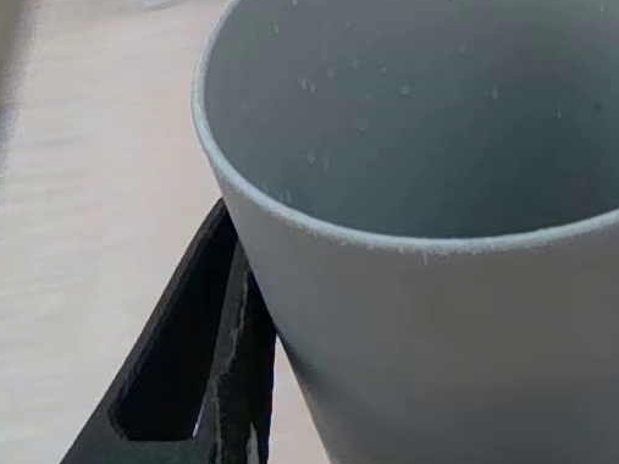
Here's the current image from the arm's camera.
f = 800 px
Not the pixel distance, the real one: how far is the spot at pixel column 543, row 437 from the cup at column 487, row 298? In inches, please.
1 in
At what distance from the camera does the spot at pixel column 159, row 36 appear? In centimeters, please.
59 cm
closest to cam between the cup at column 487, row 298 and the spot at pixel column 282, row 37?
The cup at column 487, row 298
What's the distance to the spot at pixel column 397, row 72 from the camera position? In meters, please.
0.12 m
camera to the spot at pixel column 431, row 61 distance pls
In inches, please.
5 in
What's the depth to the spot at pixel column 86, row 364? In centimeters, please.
33 cm
